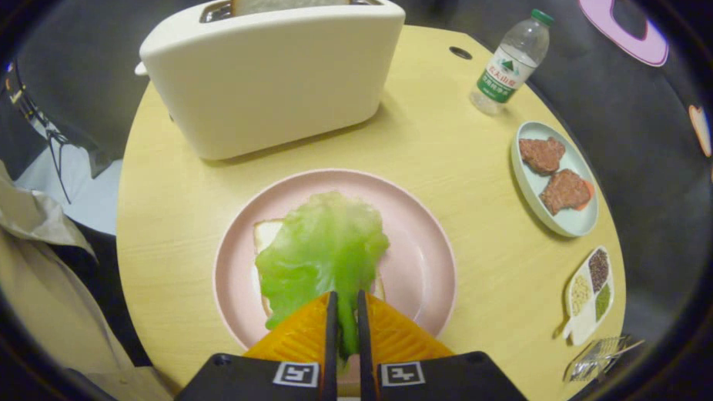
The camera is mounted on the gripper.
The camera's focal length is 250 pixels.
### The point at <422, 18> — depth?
22.4 inches.

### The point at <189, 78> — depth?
4.9 inches.

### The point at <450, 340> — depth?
8.1 inches.

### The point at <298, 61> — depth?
6.1 inches.

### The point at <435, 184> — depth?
10.8 inches.

